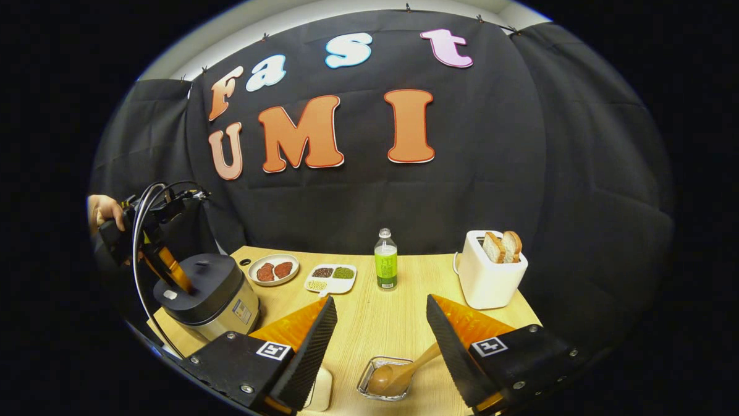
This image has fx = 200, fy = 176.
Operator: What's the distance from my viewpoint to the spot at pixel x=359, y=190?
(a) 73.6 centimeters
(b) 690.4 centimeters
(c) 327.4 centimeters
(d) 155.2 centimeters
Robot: (a) 73.6 centimeters
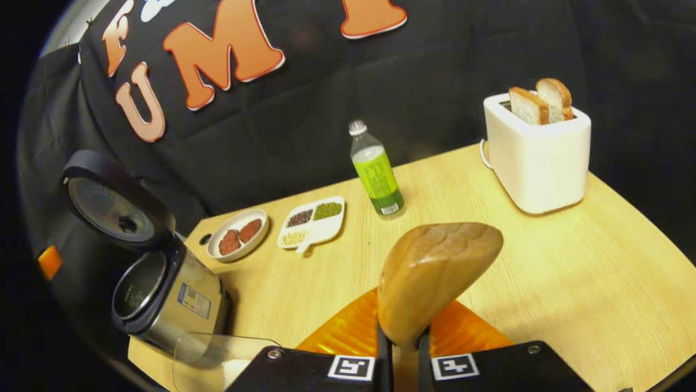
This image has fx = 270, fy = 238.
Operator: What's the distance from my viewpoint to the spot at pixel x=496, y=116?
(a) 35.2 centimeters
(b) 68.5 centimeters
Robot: (a) 35.2 centimeters
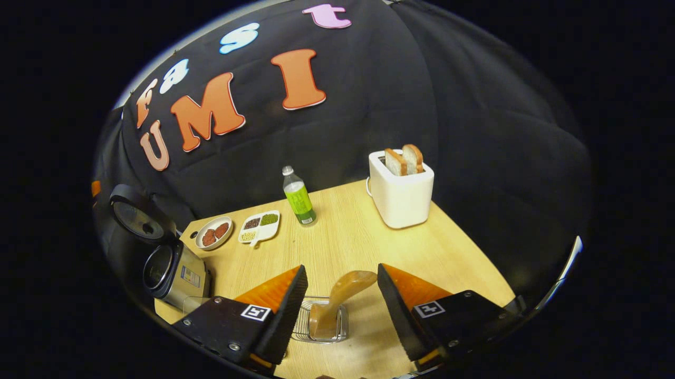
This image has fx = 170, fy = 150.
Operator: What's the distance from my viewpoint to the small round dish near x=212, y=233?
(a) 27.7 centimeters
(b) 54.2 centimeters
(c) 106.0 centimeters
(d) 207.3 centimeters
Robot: (b) 54.2 centimeters
